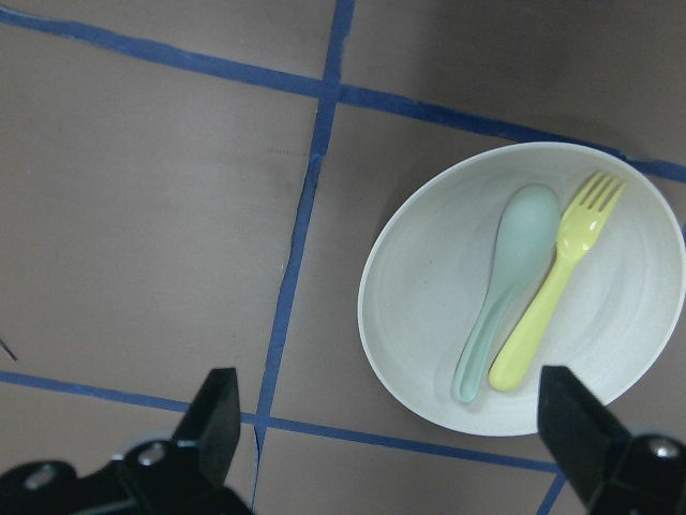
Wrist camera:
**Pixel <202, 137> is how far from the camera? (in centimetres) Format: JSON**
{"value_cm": 28.8}

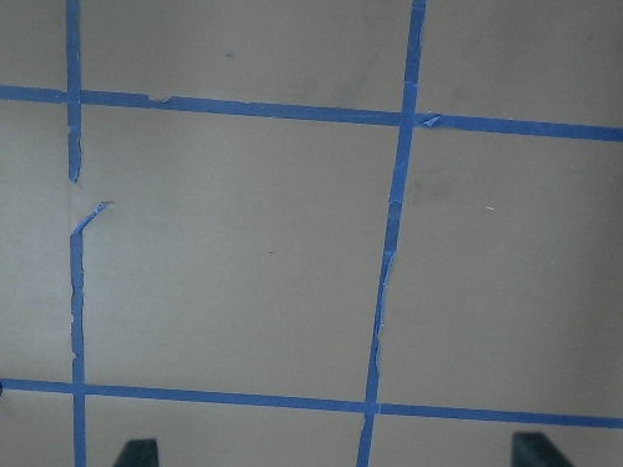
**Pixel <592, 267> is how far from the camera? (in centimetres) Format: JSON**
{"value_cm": 46.2}

